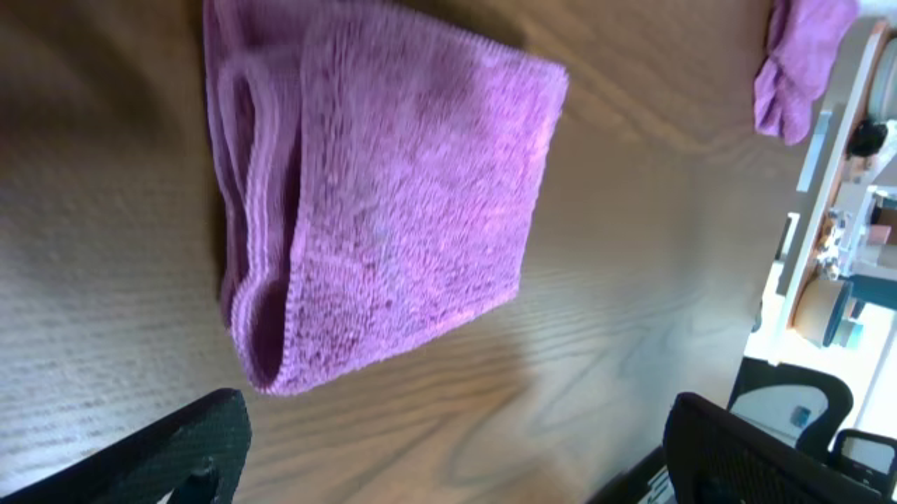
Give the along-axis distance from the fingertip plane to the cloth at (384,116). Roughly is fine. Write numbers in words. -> Fifty-nine millimetres.
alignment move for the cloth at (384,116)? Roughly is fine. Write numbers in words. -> Eighteen millimetres to the left, then fifty millimetres up.
